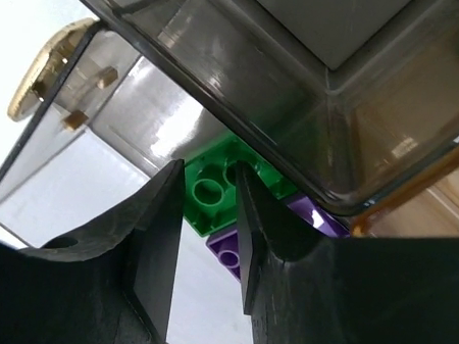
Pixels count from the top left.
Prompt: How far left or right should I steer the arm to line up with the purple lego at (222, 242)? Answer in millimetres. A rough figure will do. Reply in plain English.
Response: My estimate is 5 millimeters to the right.

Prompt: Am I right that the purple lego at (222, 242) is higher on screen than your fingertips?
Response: No.

